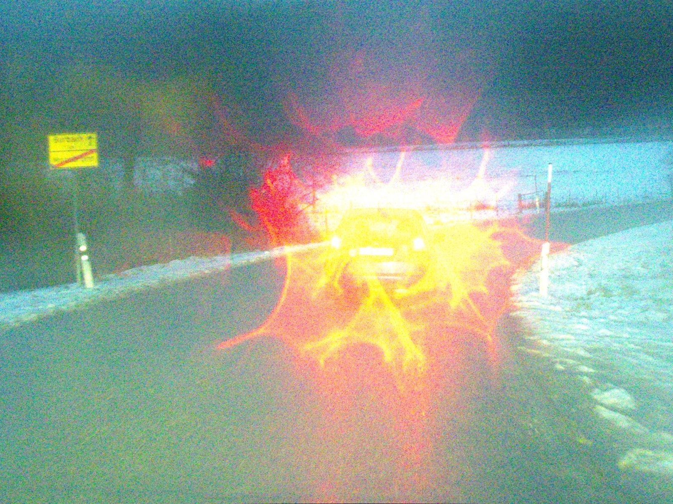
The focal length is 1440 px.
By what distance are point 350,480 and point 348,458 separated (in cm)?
69

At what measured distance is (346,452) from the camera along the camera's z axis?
31.1 ft

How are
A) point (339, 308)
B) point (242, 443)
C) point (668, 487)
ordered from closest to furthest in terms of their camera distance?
1. point (668, 487)
2. point (242, 443)
3. point (339, 308)

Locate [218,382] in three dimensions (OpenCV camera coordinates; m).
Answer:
(-1.05, 1.16, 12.90)

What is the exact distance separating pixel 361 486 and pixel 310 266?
13217 millimetres

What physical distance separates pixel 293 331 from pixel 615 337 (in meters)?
3.96

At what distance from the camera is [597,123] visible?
78.6 ft

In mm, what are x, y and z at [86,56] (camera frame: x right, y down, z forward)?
(-4253, -3308, 24589)

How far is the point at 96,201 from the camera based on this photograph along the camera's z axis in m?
24.8

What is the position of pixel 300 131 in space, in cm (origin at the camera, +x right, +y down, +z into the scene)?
(-124, -415, 4991)

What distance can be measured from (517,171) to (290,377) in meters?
11.5

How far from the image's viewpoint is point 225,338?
16.8 metres

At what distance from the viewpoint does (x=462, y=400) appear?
465 inches

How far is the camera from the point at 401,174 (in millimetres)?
21569

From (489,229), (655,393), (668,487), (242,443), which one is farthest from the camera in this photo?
(489,229)

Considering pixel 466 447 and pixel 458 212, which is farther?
pixel 458 212

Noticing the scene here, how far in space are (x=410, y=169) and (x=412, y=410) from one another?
34.1 feet

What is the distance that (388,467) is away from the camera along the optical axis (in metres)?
9.06

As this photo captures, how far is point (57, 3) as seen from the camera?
2442cm

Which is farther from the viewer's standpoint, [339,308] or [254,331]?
[339,308]

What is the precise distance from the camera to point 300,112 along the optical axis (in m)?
47.8

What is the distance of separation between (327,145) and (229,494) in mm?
42654

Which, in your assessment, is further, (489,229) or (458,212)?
(489,229)
